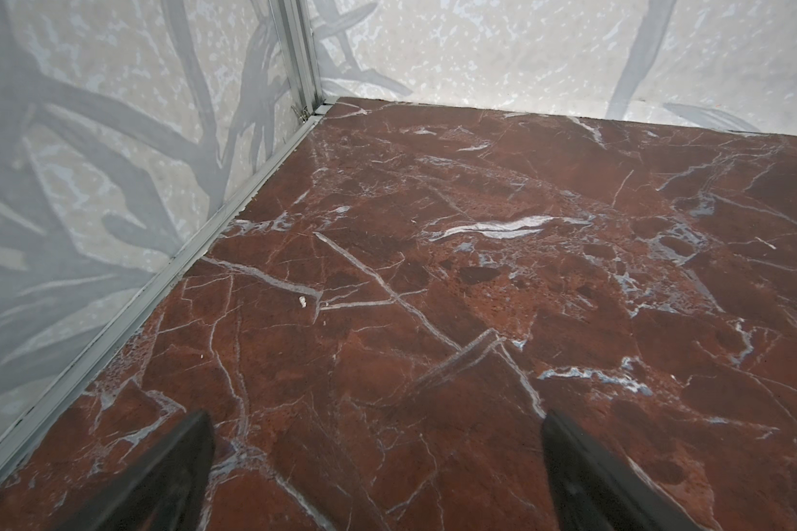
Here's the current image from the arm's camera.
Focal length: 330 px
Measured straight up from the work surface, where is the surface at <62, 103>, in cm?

Roughly 10 cm

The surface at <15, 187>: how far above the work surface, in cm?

Roughly 7 cm

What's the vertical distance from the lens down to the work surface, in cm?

Roughly 18 cm

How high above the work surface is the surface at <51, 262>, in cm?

Roughly 2 cm

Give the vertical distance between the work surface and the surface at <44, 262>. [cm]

Roughly 2 cm

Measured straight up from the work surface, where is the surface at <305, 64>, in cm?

Roughly 3 cm

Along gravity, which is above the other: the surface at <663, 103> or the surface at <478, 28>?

The surface at <478, 28>

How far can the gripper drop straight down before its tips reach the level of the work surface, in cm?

Roughly 8 cm

